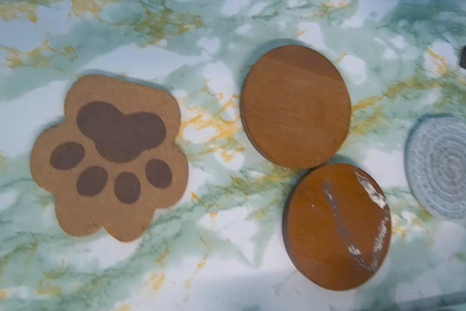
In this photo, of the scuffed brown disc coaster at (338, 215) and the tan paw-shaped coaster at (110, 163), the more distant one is the scuffed brown disc coaster.
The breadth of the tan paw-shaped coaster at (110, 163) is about 11.9 cm.
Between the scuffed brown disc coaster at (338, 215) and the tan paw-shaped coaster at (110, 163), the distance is 20.4 cm.
